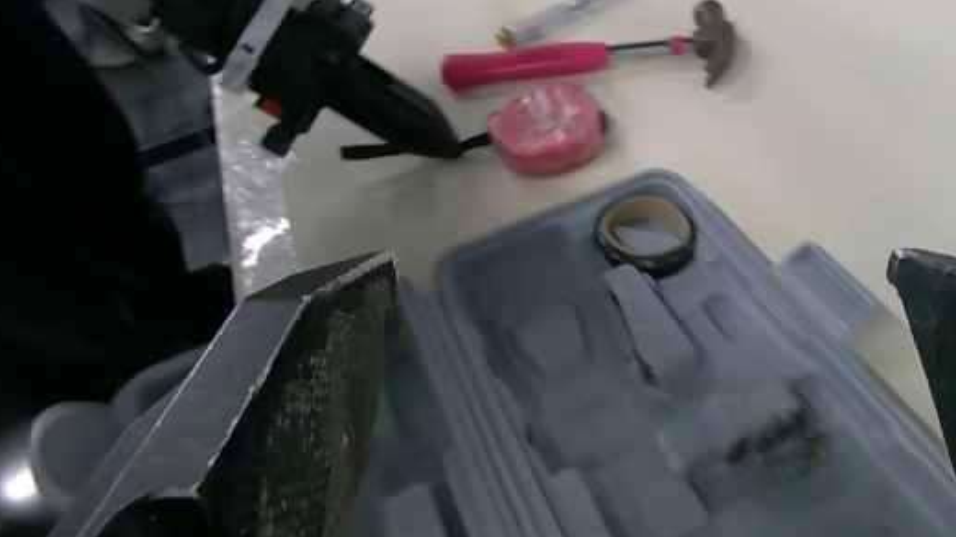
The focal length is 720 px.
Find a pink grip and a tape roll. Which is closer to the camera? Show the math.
Pink grip: pixel (541, 61), depth ≈ 43.4 cm
Tape roll: pixel (635, 212), depth ≈ 32.4 cm
Depths: 32.4 < 43.4
Answer: tape roll
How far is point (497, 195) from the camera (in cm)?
36.5
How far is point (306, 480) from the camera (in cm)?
6.9
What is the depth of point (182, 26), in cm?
31.8
